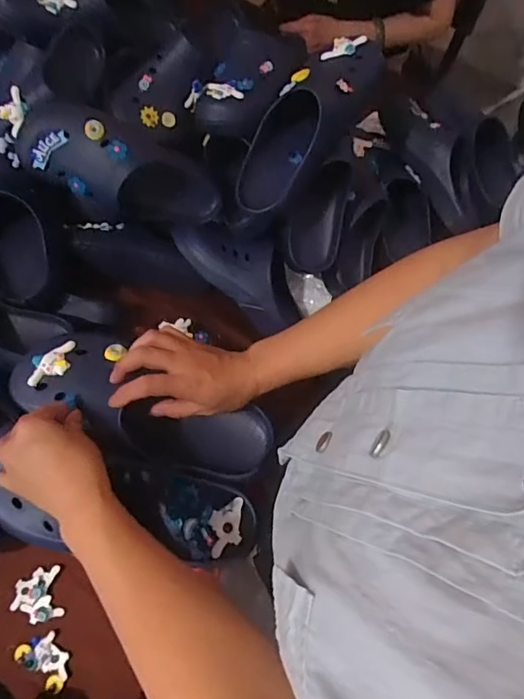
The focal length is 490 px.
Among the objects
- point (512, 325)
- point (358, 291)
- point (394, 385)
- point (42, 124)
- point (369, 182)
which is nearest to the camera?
point (512, 325)

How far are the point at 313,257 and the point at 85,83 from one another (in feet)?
1.347

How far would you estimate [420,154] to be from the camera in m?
0.897

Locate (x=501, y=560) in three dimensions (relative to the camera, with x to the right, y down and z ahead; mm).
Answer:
(84, 74, 173)

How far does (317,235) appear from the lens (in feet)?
2.534

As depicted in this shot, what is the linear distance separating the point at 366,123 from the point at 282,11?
38.5 cm

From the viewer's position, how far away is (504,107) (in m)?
1.909

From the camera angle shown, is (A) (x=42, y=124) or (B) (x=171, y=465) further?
(A) (x=42, y=124)

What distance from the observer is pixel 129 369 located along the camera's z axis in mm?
496

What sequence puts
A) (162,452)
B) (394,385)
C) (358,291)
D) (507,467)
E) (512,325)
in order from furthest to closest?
(162,452) > (358,291) > (394,385) > (512,325) > (507,467)

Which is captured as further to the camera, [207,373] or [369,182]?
[369,182]

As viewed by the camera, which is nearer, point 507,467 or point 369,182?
point 507,467

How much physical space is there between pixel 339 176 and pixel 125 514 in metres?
0.566

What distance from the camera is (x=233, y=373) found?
0.512 meters

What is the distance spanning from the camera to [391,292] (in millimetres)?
462

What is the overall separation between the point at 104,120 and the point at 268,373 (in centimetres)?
43.8

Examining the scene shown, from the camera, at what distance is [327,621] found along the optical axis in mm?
216

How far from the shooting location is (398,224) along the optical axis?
86.0 cm

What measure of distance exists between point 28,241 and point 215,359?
0.416 meters

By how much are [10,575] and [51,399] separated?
388mm

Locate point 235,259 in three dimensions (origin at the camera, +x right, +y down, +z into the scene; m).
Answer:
(-0.043, -0.145, 0.788)

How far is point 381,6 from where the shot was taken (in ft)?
3.486

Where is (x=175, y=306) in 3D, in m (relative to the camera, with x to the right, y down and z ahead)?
(-0.154, -0.077, 0.879)
